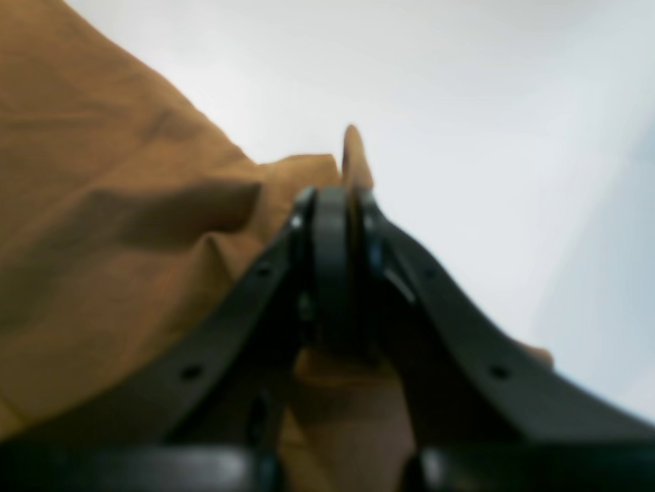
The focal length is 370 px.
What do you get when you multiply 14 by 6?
Multiplying 14 by 6 gives 84.
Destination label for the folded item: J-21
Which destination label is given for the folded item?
The destination label given is J-21.
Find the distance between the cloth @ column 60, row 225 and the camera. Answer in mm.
163
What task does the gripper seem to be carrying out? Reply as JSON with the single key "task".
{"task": "gripping and handling a piece of fabric"}
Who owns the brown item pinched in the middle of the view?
The photo can't show who owns it, so I can't tell.
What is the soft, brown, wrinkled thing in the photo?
It is a piece of fabric or cloth.
